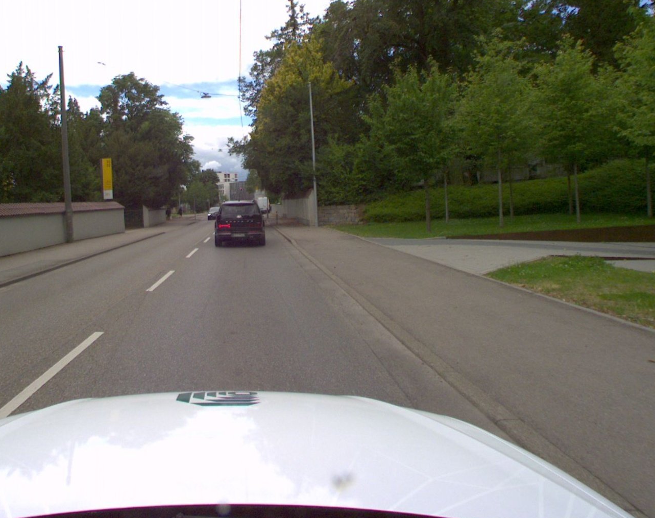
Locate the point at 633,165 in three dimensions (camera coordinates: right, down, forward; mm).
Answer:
(13667, -4481, 26638)

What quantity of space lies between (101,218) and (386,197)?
16260mm

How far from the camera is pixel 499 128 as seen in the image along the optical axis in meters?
20.3

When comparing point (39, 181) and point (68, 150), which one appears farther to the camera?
point (39, 181)

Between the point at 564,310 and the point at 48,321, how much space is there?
665cm

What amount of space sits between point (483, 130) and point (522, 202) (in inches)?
367

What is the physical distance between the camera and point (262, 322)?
22.0ft

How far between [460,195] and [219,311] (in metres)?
23.6

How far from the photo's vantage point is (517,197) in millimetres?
29175

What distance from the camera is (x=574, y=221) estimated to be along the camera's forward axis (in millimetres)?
23152

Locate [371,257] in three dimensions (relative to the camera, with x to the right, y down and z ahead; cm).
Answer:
(102, -6, 1377)

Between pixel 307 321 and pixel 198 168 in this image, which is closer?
pixel 307 321

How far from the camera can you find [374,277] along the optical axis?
10448mm

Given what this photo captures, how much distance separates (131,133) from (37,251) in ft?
113

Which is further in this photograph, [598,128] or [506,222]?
[506,222]

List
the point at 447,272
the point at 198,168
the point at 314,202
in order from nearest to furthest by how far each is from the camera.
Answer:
the point at 447,272 → the point at 314,202 → the point at 198,168

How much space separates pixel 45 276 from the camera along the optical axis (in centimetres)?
1169

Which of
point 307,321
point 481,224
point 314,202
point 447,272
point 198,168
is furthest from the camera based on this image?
point 198,168

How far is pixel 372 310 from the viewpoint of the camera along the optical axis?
739cm

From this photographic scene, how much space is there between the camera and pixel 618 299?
7621 millimetres

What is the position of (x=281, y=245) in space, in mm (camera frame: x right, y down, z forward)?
(-1924, -522, 19565)

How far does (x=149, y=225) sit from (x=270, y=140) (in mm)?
16229

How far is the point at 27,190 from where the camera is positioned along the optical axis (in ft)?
70.3
